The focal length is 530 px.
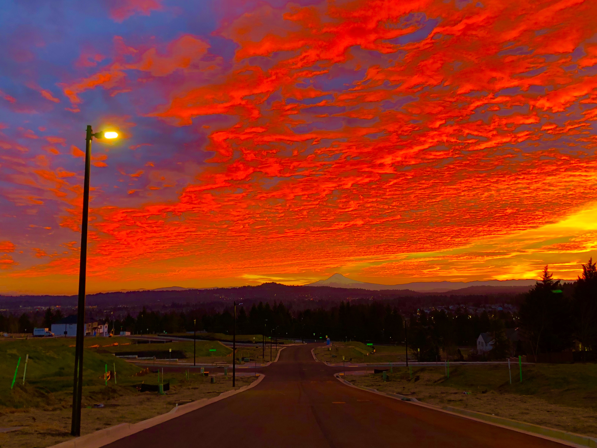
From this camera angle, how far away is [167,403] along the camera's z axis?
31.1 meters

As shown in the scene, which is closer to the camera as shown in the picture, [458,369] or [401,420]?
[401,420]

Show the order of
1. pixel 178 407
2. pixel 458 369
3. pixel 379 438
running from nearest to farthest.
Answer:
pixel 379 438 < pixel 178 407 < pixel 458 369

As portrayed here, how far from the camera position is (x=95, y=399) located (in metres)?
32.1

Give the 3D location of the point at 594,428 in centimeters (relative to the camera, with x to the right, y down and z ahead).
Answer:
(952, 656, 1665)

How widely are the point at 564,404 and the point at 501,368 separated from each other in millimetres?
36231

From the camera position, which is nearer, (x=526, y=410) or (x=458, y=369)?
(x=526, y=410)

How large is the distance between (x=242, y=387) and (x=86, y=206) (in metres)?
42.8

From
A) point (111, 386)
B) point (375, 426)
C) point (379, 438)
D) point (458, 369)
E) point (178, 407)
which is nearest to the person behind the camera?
point (379, 438)

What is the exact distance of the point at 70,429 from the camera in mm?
17855

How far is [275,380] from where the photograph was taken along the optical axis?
7130 cm

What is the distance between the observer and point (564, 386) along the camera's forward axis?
109 ft

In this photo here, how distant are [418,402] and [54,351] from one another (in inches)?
1785

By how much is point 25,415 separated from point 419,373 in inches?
1811

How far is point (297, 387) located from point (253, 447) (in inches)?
1653

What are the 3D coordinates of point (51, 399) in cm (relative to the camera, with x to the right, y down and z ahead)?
(-1388, 989, 3083)

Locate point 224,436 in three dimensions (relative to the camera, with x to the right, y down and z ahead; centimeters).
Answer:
(-222, 641, 1624)

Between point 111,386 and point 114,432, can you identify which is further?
point 111,386

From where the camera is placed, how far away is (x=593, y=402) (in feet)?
85.4

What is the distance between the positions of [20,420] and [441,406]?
19152 millimetres

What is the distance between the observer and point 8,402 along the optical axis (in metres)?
27.2

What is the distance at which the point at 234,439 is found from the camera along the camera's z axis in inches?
609

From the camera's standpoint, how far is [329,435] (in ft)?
53.1
